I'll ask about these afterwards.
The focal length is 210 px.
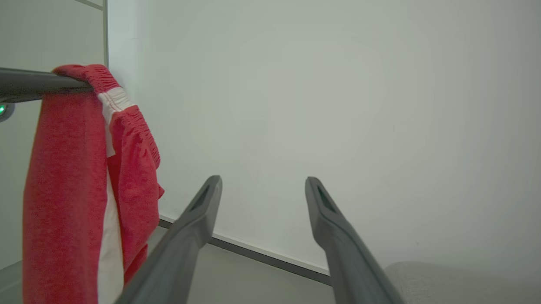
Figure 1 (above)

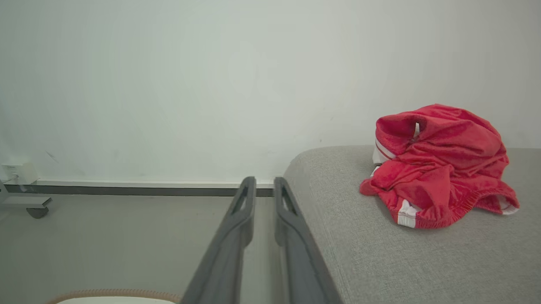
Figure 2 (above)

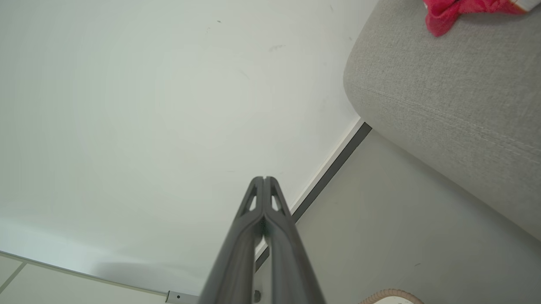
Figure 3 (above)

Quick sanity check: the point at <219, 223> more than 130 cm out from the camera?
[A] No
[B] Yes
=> A
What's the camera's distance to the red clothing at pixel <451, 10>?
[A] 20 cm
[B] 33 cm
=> A
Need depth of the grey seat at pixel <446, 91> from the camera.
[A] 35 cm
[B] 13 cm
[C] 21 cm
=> C
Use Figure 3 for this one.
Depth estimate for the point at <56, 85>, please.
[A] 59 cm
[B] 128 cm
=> A
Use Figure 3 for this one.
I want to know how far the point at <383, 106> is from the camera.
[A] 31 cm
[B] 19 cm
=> A
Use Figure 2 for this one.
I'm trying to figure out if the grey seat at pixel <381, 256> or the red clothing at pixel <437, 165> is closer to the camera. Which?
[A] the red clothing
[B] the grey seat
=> B
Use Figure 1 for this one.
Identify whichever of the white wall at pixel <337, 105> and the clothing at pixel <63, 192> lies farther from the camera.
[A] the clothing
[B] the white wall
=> B
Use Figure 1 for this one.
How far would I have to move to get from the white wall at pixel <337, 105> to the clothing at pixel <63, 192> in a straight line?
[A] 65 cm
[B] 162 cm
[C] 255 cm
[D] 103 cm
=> A
